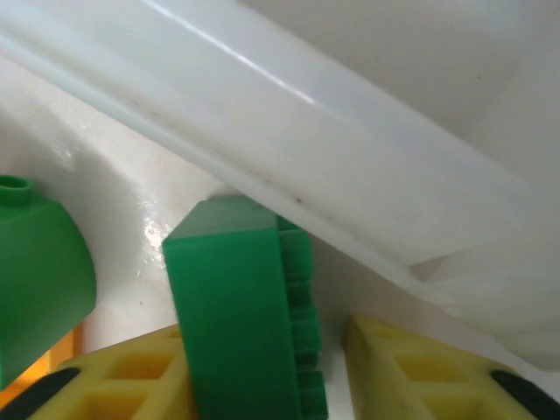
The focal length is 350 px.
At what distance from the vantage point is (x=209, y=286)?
0.06 m

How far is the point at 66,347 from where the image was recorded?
9.3 centimetres

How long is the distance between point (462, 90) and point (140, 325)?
4.05 inches

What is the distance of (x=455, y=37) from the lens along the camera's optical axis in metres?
0.07

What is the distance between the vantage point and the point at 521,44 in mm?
71

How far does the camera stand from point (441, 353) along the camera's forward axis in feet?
0.23

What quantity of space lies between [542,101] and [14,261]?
115 mm

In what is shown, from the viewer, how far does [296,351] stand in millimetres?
63

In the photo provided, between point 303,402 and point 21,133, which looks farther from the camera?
point 21,133

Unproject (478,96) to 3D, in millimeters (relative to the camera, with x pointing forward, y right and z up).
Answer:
(74, 43, 25)

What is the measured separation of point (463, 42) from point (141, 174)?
8.0cm

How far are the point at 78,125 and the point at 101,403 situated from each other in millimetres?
64

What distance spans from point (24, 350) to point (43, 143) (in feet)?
0.16

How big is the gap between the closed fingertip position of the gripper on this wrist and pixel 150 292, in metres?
0.04

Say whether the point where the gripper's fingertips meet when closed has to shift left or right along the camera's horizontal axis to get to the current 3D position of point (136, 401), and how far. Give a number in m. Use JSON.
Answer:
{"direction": "left", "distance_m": 0.026}

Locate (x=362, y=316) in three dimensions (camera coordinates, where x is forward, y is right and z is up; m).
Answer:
(0.090, 0.022, -0.028)

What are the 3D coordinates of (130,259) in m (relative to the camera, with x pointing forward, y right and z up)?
(0.094, -0.040, -0.014)

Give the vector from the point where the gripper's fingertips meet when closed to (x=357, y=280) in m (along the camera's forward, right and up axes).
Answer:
(-0.005, 0.019, 0.015)

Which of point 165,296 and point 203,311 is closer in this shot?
point 203,311

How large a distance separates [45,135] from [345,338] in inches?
3.71

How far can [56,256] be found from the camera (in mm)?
81

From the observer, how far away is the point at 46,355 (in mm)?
89

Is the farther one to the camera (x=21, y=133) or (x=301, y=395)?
(x=21, y=133)

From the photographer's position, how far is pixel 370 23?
0.242ft
